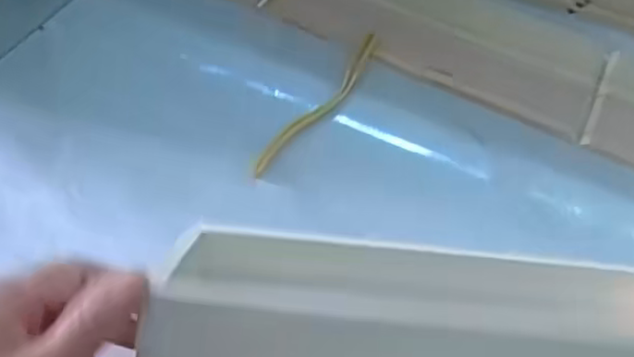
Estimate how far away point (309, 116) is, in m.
0.495
